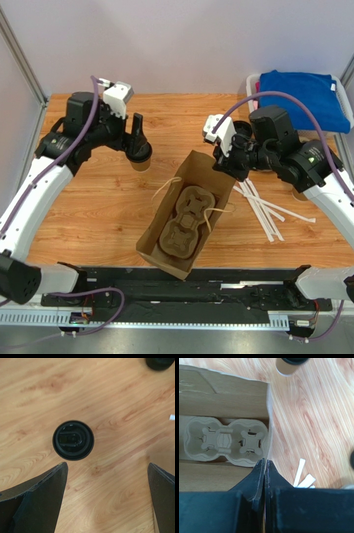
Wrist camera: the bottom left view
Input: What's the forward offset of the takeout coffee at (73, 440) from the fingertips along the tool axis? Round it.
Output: ~14 centimeters
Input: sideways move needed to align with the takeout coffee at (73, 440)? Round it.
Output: 7 centimeters to the left
